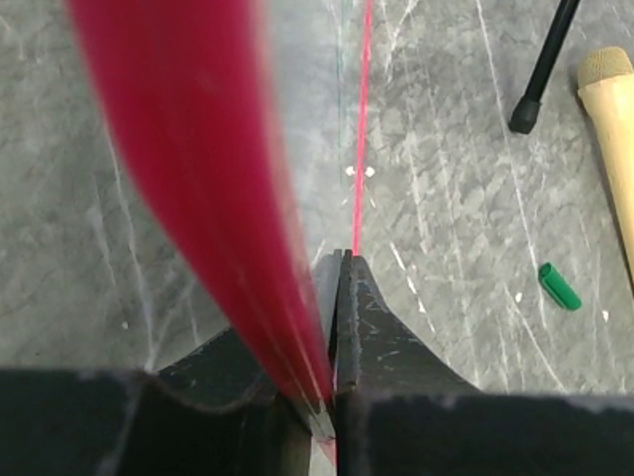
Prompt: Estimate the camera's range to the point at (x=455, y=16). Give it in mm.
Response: ~447 mm

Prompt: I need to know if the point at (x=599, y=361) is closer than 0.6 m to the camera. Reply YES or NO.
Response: YES

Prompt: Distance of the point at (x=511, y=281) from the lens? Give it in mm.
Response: ~418 mm

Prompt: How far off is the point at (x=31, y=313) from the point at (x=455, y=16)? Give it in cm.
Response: ~34.9 cm

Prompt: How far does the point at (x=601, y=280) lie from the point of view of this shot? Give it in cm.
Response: ~48.4 cm

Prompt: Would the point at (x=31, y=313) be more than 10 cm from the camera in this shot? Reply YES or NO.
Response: YES

